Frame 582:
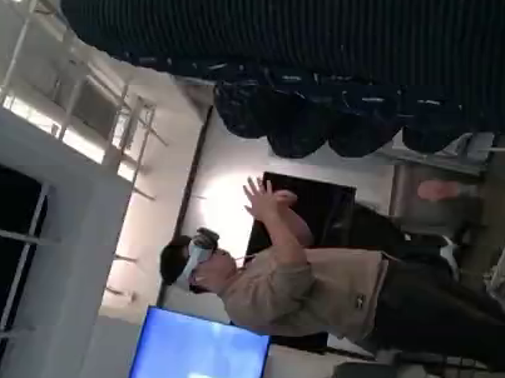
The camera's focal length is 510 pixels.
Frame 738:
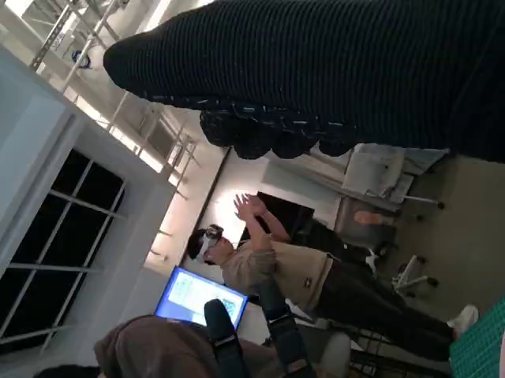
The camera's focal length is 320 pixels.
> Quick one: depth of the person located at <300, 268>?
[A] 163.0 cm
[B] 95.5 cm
A
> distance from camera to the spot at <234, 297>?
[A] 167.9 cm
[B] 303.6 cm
B
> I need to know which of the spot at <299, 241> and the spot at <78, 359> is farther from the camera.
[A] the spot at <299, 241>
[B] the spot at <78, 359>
B
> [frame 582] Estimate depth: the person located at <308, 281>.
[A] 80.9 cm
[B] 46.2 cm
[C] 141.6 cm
C
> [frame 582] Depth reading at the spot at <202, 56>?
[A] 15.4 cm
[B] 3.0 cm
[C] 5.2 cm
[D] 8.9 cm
D
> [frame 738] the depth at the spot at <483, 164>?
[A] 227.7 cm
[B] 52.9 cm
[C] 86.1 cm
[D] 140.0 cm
A
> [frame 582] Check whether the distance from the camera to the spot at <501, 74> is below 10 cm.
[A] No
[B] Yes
B
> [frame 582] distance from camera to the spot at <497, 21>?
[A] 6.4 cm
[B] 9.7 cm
A
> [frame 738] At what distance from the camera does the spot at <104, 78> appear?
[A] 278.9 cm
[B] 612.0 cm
A
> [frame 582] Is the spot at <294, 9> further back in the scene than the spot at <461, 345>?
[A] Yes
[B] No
B
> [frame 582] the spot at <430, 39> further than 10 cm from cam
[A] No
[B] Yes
A
